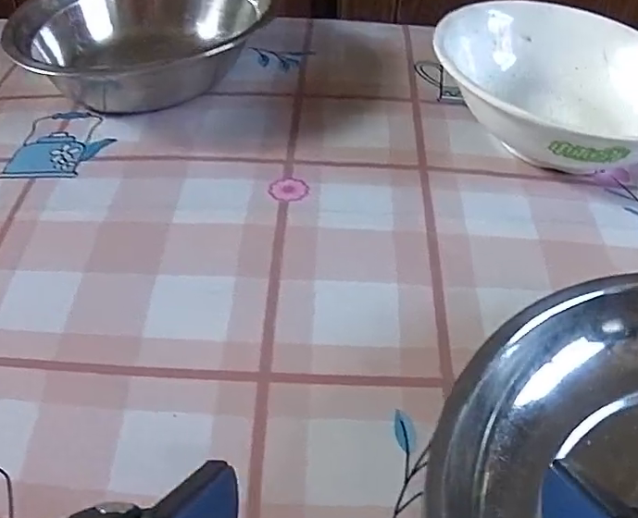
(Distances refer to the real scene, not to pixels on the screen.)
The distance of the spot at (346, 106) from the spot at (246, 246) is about 13.0 centimetres.
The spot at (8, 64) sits 44.2 centimetres from the camera.
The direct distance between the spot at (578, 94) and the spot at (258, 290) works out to 24.0 centimetres.
